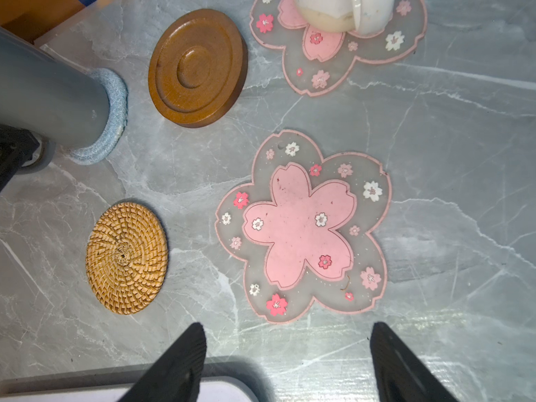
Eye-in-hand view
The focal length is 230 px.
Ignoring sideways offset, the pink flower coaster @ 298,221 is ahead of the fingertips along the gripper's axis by 10.9 cm.
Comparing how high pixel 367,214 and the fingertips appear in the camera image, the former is higher.
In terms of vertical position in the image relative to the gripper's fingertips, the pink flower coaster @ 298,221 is further up.
